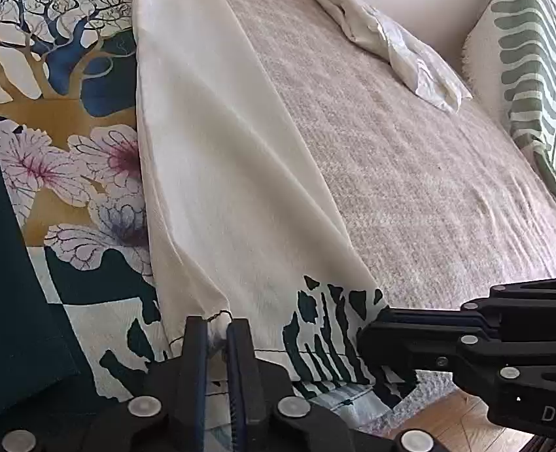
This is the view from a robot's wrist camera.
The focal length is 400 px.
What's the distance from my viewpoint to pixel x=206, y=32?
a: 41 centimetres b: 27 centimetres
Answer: b
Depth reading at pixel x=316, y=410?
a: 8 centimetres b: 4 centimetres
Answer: a
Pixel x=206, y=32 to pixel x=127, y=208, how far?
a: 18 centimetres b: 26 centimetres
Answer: a
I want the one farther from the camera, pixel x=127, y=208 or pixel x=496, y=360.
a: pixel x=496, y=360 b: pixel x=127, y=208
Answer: b
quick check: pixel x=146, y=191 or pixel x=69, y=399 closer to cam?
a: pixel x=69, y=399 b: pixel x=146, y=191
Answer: a
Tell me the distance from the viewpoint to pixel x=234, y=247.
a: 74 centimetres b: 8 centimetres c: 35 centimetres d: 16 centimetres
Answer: d
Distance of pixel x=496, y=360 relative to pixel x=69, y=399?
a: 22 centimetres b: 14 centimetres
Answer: b
